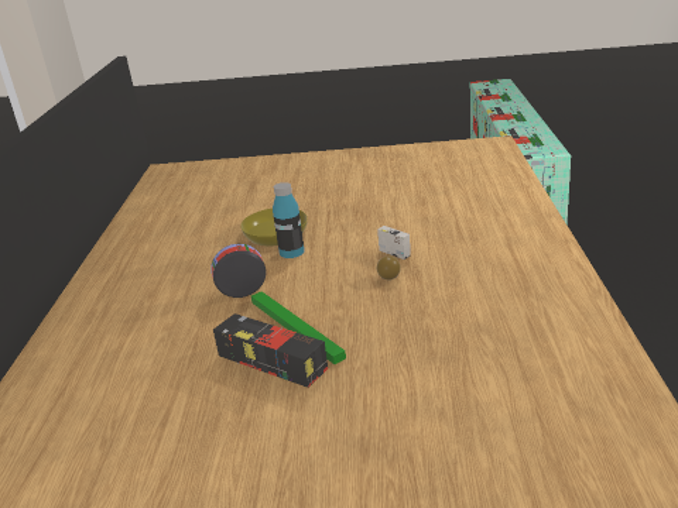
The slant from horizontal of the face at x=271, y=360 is 90°.
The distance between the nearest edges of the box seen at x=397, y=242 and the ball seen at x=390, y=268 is 0.046 m.
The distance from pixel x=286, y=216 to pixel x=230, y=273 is 0.157 m.
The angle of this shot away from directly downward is 62°.
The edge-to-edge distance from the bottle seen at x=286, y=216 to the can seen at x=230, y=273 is 0.089 m.
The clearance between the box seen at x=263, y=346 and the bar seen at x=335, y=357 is 0.012 m.
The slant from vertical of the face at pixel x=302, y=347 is 89°.
